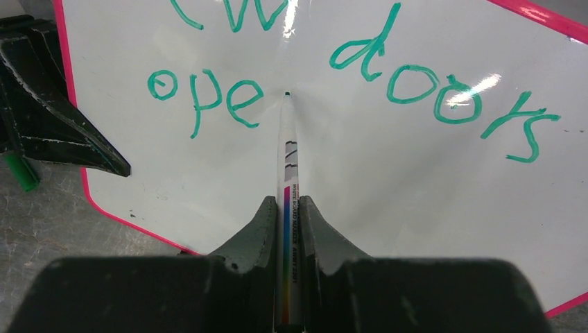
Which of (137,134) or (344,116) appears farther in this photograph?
(137,134)

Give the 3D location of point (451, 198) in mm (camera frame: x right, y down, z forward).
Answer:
(107, 21, 200)

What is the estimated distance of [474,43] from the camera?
14.8cm

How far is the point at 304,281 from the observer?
9.1 cm

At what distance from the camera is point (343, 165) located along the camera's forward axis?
20.5 centimetres

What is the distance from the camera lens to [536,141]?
0.546 feet

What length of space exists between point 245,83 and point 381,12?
0.088 metres

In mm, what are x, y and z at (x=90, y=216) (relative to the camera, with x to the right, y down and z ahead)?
(-223, 54, 328)

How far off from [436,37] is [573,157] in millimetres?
105

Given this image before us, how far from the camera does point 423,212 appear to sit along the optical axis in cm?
21.2

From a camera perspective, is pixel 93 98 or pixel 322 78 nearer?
pixel 322 78

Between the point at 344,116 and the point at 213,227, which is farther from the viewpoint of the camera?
the point at 213,227

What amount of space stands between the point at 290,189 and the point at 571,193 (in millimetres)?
175

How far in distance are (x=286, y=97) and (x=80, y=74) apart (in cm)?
15.7

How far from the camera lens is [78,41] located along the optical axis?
0.201 m

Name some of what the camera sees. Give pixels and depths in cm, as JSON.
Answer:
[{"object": "marker", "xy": [286, 148], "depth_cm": 14.9}]

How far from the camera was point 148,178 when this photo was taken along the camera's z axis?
0.866ft

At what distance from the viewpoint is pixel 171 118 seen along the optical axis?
0.219 meters
